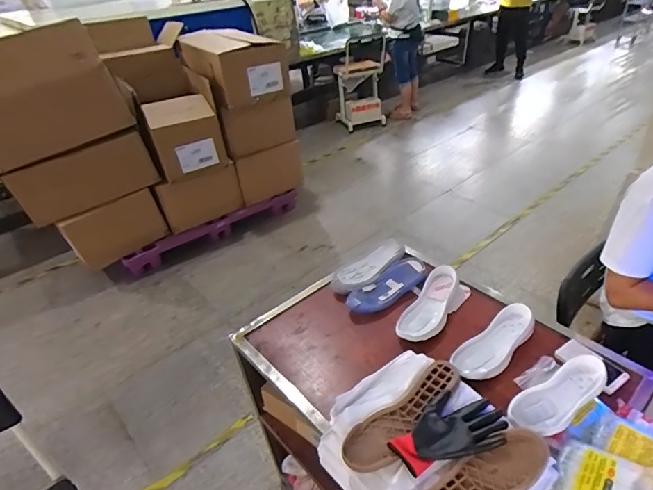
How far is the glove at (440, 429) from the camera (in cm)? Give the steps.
Endpoints: (391, 451), (500, 409)
Physical size ~ 20.9 cm
Size in pixels = sqrt((500 - 391)**2 + (451 - 409)**2) = 117 px
Focal length ~ 430 px
Depth = focal length * physical size / size in pixels = 430 * 20.9 / 117 = 76.8 cm
